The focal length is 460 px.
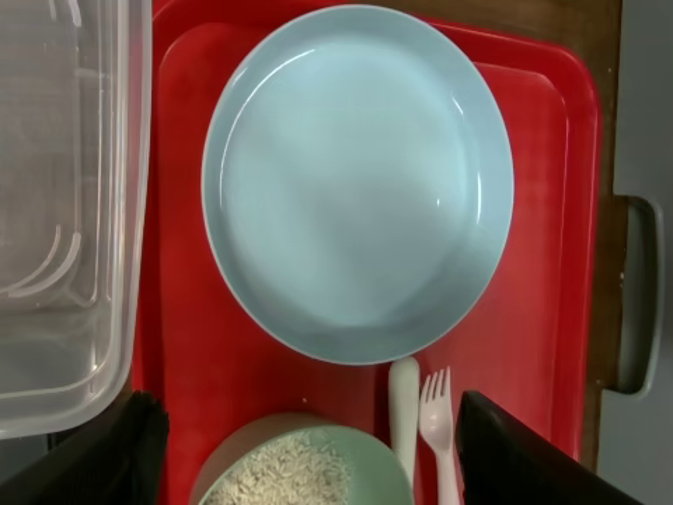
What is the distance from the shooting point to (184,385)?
22.5cm

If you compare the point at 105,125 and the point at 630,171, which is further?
the point at 630,171

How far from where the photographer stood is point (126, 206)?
114mm

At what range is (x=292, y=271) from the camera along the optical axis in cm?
24.2

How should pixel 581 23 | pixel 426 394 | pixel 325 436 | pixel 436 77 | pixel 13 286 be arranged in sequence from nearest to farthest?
1. pixel 13 286
2. pixel 325 436
3. pixel 436 77
4. pixel 426 394
5. pixel 581 23

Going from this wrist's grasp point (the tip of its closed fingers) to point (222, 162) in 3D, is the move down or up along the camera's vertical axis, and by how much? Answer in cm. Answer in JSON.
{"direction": "up", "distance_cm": 7.7}

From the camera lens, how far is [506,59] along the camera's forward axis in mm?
289

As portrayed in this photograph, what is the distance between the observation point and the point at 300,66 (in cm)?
22.9

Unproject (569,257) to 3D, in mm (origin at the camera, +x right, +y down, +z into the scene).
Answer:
(164, 4, 328)

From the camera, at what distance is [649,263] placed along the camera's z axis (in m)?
0.34

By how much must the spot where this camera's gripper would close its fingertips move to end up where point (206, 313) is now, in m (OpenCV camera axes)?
(-0.060, -0.003, 0.132)

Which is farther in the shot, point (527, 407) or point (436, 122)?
point (527, 407)

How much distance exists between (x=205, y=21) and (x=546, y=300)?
27.9 centimetres

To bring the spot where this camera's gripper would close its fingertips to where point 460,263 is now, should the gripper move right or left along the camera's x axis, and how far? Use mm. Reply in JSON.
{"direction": "right", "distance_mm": 82}

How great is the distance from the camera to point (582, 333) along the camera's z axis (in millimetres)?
328

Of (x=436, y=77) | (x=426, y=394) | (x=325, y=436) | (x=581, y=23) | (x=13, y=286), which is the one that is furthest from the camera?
(x=581, y=23)

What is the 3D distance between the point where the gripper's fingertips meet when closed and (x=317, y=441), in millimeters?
164

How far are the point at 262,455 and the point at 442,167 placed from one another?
0.19 meters

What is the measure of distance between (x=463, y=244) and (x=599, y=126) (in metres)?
0.13

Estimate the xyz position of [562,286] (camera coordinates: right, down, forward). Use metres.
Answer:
(0.160, 0.024, 0.331)

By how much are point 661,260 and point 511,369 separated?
128mm

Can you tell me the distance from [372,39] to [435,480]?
10.67 inches

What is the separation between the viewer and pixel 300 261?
0.24m

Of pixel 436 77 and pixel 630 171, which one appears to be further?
pixel 630 171

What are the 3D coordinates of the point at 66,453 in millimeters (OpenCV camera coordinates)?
(-39, 29, 64)

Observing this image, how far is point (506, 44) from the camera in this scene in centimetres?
27.9

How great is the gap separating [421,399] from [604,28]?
29.1 centimetres
